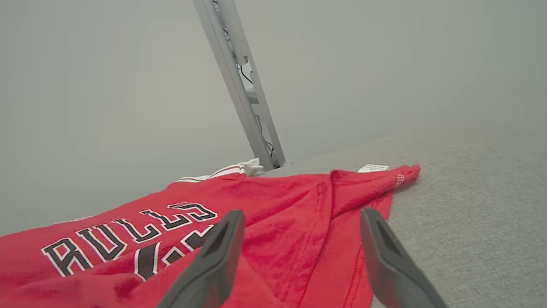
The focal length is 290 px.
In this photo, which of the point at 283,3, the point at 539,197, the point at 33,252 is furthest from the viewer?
the point at 283,3

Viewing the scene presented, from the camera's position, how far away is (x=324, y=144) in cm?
71.5

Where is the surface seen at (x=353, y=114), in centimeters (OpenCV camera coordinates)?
(19.2, -9.4, 68.5)

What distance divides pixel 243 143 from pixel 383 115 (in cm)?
34.5

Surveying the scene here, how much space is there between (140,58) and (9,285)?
516mm

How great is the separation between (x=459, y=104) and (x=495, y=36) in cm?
15.5

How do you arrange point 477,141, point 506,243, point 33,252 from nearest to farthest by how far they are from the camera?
point 506,243 → point 33,252 → point 477,141

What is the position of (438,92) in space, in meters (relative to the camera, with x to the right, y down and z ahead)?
(0.386, -0.145, 0.661)

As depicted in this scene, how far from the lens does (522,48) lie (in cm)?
62.0

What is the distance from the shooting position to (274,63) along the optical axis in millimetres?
650

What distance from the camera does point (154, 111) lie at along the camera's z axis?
678 mm

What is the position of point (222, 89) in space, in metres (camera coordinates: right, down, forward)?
(-0.110, -0.141, 0.664)

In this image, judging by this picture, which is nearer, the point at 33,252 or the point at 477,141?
the point at 33,252

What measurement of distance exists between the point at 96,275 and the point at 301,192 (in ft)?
0.63

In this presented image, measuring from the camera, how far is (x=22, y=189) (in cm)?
73.5

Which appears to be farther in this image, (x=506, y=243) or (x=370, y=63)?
(x=370, y=63)

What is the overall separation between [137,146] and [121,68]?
171mm

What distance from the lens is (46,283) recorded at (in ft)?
0.70

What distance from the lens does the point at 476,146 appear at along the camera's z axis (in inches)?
12.45

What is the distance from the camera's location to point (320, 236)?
232mm

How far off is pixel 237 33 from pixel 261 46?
0.06 metres

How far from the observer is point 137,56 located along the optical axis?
639 mm
